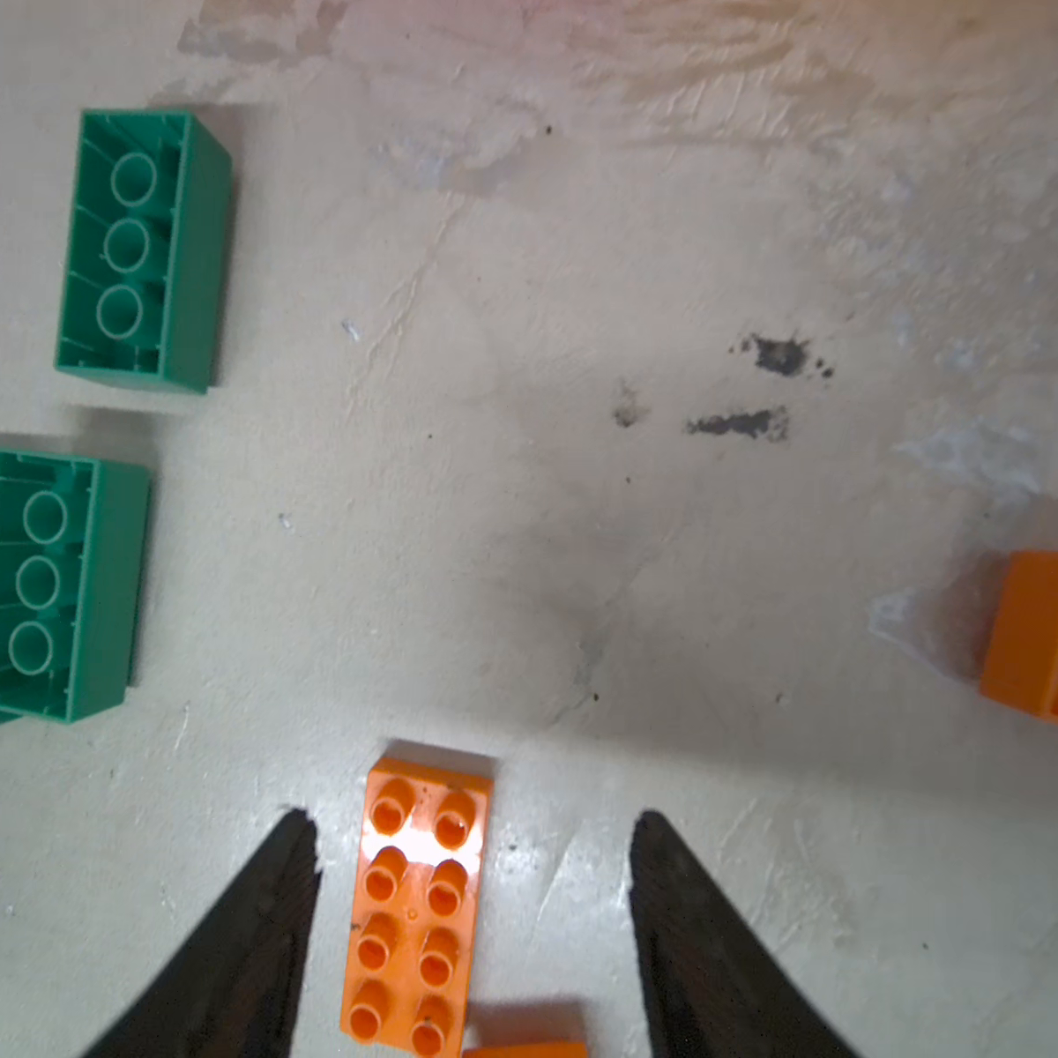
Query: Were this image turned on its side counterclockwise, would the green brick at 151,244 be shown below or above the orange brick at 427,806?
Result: below
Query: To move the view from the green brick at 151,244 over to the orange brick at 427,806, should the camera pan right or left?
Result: right
